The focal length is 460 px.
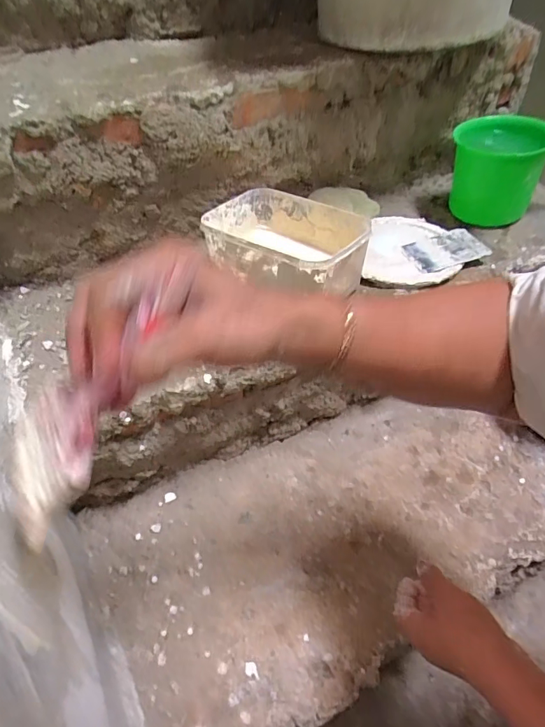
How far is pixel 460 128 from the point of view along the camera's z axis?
670mm

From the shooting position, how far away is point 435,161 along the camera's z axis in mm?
770

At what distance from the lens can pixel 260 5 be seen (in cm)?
65.1

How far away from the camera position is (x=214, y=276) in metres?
0.23

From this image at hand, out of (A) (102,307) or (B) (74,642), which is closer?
(A) (102,307)

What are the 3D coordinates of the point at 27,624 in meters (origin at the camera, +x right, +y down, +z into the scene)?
(-0.156, 0.167, 0.292)

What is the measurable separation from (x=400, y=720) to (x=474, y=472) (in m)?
0.35

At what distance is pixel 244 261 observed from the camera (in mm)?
538

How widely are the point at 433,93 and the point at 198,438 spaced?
0.61 m

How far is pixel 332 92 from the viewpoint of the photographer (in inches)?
25.33

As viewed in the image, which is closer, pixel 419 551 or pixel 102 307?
pixel 102 307

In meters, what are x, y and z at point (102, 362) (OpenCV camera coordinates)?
(-0.088, 0.000, 0.235)

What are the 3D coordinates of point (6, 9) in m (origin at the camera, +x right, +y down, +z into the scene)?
(-0.335, -0.446, 0.576)

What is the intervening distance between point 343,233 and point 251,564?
428 mm

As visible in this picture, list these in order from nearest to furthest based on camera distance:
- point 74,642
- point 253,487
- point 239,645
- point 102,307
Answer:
point 102,307, point 74,642, point 239,645, point 253,487

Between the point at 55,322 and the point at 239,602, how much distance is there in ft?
1.30

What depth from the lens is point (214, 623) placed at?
50.8 centimetres

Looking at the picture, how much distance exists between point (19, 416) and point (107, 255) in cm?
25.9

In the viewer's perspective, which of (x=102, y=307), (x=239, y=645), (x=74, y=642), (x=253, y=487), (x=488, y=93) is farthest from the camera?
(x=488, y=93)

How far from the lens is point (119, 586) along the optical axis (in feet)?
1.73

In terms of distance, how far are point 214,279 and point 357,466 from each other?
474mm

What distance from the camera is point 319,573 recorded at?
1.791 feet

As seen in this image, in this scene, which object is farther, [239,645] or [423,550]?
[423,550]
